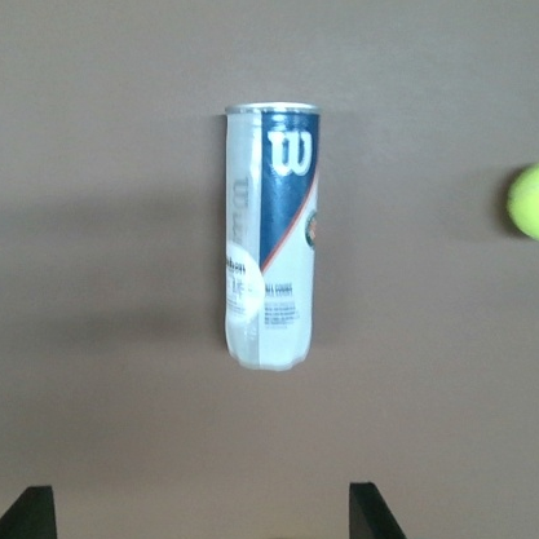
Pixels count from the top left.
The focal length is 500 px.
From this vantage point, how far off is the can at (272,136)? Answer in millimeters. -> 357 mm
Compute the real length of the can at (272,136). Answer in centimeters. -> 20.6 cm
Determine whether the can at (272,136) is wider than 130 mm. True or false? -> false
